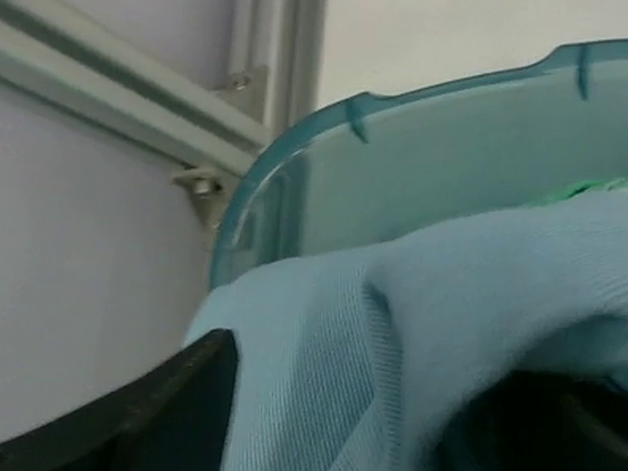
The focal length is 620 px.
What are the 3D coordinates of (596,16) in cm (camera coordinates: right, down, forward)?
(14.7, -11.3, 31.6)

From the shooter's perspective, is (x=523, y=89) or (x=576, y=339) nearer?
(x=576, y=339)

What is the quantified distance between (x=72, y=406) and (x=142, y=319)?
0.201 ft

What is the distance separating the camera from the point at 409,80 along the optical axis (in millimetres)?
370

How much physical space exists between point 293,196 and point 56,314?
0.130 m

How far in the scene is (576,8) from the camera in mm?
323

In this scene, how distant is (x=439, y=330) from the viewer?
0.109 metres

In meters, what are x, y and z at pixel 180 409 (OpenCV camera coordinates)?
(-0.023, 0.030, 0.108)

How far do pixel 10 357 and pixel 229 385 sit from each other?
19.3 centimetres

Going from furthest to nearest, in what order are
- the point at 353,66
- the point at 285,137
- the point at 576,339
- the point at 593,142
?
the point at 353,66 → the point at 285,137 → the point at 593,142 → the point at 576,339

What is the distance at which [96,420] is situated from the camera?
0.304 feet

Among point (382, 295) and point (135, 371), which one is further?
point (135, 371)

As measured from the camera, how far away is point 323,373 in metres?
0.142

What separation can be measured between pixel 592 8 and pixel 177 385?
306 millimetres

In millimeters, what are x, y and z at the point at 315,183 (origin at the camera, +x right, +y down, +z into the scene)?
(1, -25, 312)

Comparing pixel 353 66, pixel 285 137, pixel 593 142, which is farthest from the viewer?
pixel 353 66

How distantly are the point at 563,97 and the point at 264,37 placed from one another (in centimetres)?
23.9

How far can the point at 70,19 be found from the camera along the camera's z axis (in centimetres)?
28.2

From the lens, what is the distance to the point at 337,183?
312mm

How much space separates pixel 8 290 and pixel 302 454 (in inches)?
8.25

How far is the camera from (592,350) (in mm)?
94

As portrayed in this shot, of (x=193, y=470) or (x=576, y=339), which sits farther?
(x=193, y=470)

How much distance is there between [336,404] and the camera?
13.7 centimetres
